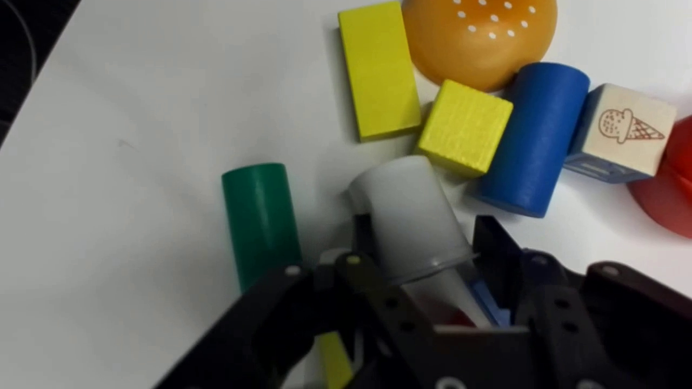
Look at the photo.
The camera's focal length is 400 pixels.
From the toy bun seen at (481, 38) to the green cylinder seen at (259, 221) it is 0.13m.
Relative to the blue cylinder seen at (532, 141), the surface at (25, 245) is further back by 0.03m.
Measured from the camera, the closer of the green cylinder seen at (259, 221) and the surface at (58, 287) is the green cylinder seen at (259, 221).
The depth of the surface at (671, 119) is 0.16m.
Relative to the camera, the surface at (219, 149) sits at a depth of 0.20m.
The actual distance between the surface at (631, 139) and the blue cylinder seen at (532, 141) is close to 0.04m.
